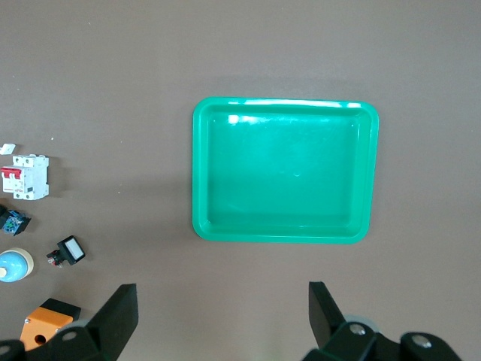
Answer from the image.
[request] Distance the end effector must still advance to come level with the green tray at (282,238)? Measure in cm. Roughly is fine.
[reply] 37 cm
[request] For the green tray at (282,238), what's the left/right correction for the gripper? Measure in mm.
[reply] 89 mm right
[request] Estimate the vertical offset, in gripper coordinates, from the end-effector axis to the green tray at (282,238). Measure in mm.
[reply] 89 mm down
